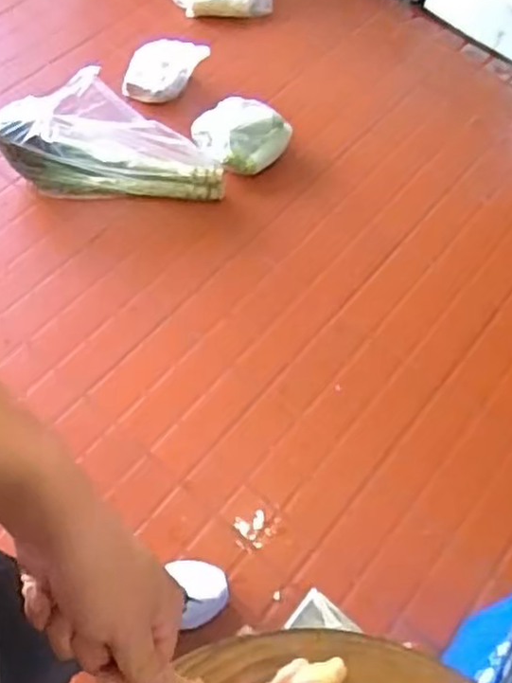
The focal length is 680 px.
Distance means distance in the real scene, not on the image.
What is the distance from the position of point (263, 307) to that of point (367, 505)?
51.6 centimetres

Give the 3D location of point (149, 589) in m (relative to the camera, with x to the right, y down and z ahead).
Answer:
(-0.063, 0.141, 0.398)

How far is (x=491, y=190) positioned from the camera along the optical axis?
1.966 m

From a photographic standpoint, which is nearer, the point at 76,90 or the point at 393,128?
the point at 76,90

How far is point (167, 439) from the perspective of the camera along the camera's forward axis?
150.7cm

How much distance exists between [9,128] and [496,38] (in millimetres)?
1499

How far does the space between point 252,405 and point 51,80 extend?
1.221 meters

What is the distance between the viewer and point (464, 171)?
1.982 m

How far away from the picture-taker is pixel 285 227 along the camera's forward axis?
185.1 cm

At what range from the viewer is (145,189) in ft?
5.864

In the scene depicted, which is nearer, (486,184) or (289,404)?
(289,404)

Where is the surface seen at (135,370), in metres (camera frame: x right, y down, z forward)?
(-0.282, 0.066, 1.575)

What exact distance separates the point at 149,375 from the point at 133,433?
0.143 m

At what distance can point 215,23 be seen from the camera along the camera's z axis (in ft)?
7.067

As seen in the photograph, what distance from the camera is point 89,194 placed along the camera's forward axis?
176.8cm

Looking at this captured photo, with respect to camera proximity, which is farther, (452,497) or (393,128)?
(393,128)

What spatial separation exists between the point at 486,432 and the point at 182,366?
0.731 metres

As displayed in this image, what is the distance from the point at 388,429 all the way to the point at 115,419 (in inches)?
24.54

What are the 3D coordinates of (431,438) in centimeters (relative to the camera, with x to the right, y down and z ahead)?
(39.4, 21.7, 164.8)

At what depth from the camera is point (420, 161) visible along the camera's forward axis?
1991 mm

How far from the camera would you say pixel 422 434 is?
1.647m
